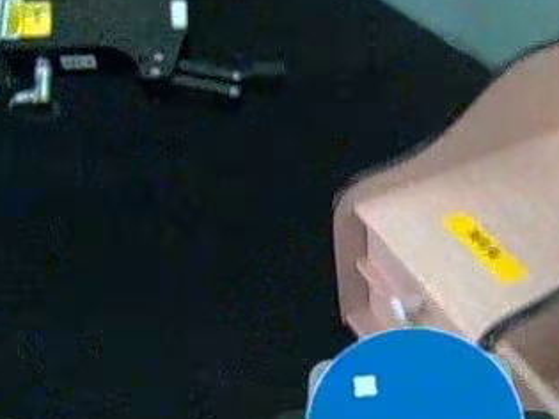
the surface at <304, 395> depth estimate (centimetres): 36
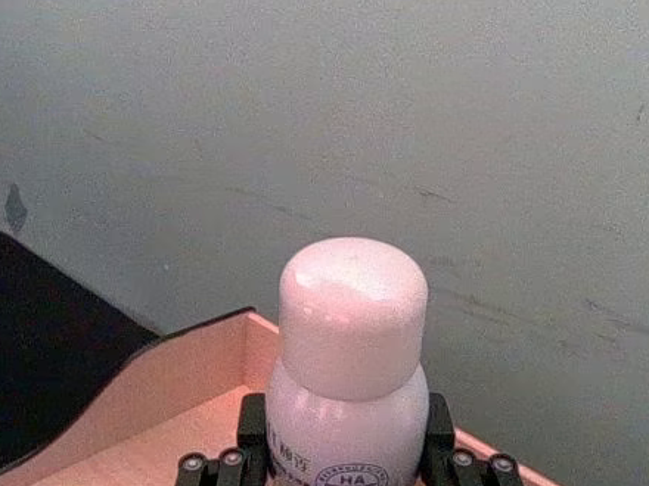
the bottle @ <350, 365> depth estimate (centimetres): 12
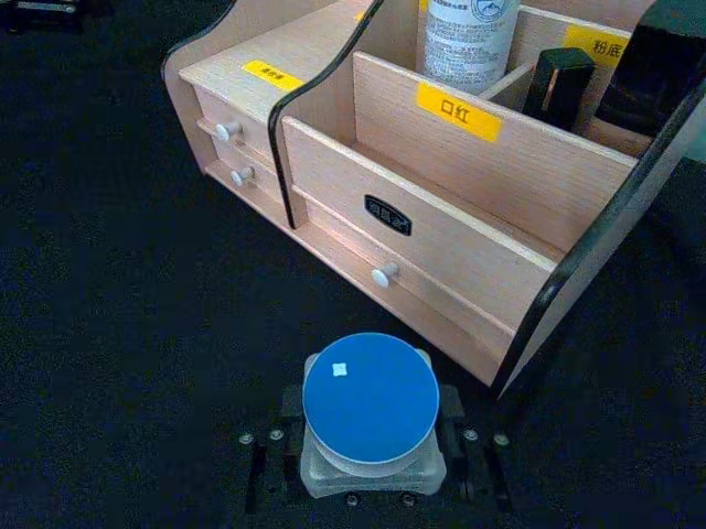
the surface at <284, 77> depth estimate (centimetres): 28
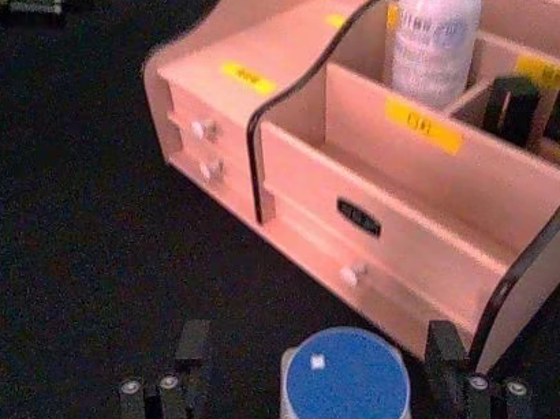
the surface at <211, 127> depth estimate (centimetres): 36
